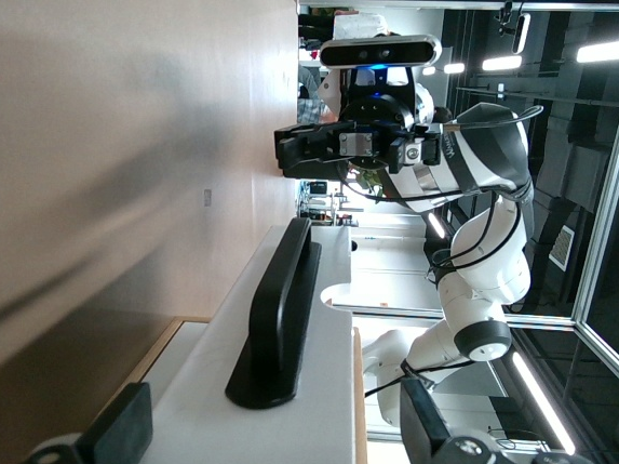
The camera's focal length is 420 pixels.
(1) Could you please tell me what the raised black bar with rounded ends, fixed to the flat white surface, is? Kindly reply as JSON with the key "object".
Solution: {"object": "handle"}
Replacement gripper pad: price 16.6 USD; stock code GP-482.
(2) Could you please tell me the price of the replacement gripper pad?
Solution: The replacement gripper pad costs 16.6 USD.
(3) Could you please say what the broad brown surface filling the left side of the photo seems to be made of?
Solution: It seems to be made of wood or a wood-look laminate.
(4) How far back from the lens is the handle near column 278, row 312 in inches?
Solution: 7.3
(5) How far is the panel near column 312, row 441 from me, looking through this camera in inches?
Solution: 6.2
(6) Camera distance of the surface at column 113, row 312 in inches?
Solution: 13.5
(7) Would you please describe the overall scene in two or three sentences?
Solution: The view is turned on its side and shows an indoor workspace with a white and black robot arm reaching over a brown surface. A flat white piece with a black fitting on it is in the foreground. Bright strip lights and a dark ceiling are visible in the background.
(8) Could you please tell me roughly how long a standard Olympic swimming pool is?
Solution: A standard Olympic swimming pool is 50 metres long.
